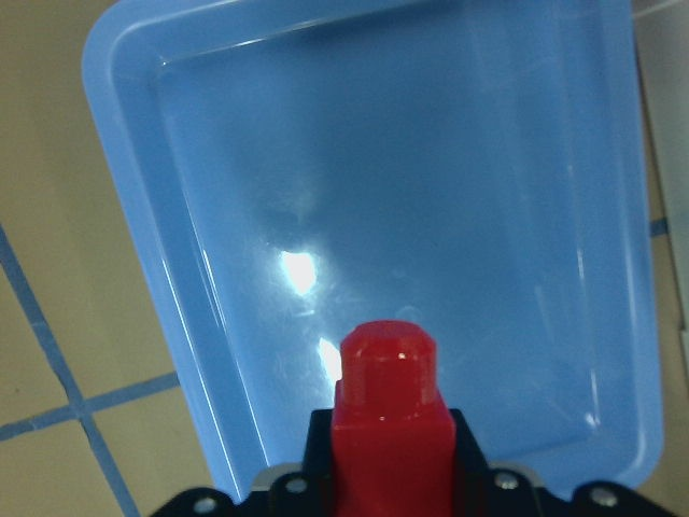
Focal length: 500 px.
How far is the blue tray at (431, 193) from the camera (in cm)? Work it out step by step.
Real span ~ 27.0 cm
Edge pixels: (137, 251), (648, 244)
Span in pixels = sqrt((648 - 137)**2 + (251 - 244)**2) = 511 px
Depth = focal length * real span / span in pixels = 500 * 27.0 / 511 = 26.4 cm
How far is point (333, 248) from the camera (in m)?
0.289
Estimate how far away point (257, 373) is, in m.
0.302
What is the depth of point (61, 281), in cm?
28.4
